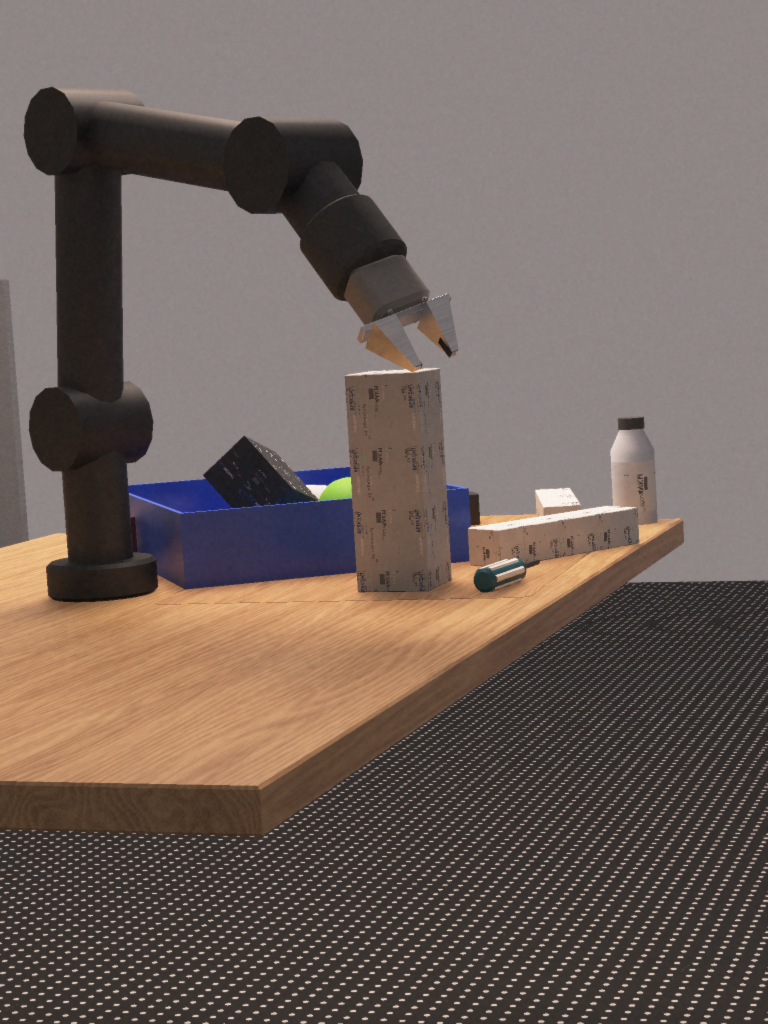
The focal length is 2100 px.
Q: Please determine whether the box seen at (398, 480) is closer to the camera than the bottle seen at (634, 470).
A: yep
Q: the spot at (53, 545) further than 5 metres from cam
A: nope
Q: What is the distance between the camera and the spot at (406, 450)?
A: 1.93 metres from the camera.
